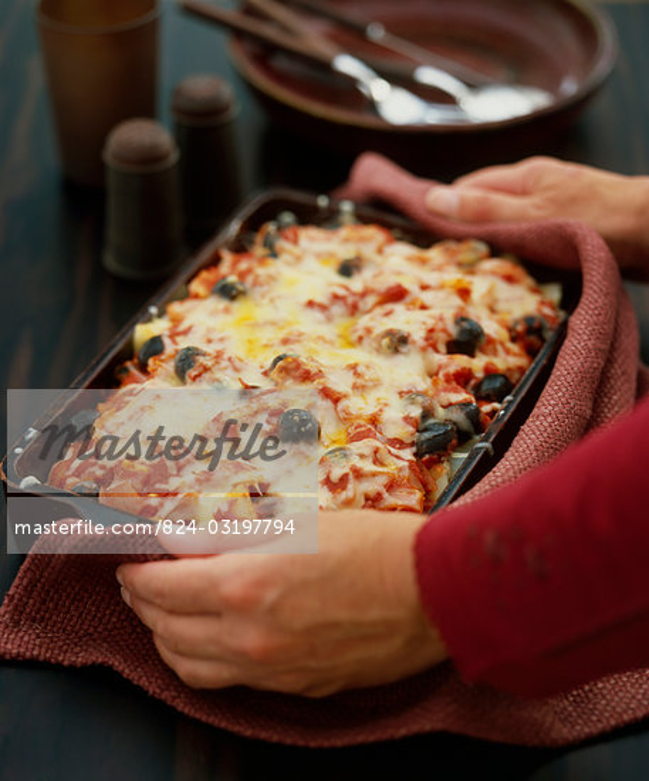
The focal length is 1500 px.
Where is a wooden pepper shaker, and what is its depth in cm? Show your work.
Pixel: (206, 152)
Endpoints: (203, 75), (209, 235)
Size in pixels = √((209 − 203)² + (235 − 75)²) = 160 px
Real size ≈ 8.0 cm
Distance = focal length × real size / size in pixels = 1500 × 8.0 / 160 = 75.0 cm
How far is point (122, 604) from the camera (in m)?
0.548
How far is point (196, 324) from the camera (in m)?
0.616
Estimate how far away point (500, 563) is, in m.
0.476
